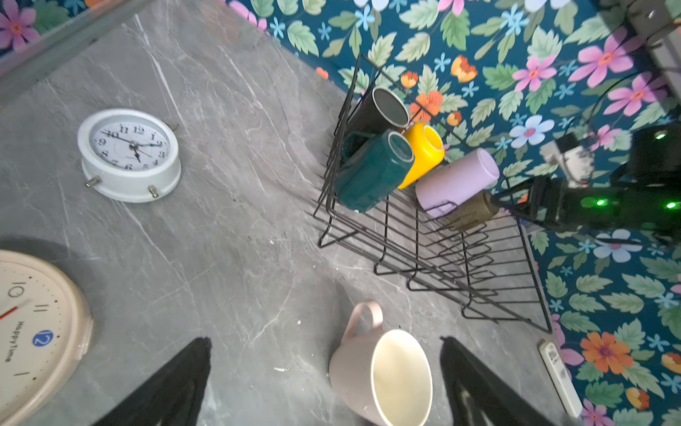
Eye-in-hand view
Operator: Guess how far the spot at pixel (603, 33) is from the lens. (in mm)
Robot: Approximately 435 mm.
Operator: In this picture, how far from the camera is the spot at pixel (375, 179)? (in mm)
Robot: Approximately 335 mm.
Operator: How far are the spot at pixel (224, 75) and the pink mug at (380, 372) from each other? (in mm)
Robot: Approximately 478 mm.
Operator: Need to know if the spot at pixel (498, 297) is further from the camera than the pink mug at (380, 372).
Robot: Yes.
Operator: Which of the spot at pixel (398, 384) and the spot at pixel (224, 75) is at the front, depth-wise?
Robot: The spot at pixel (398, 384).
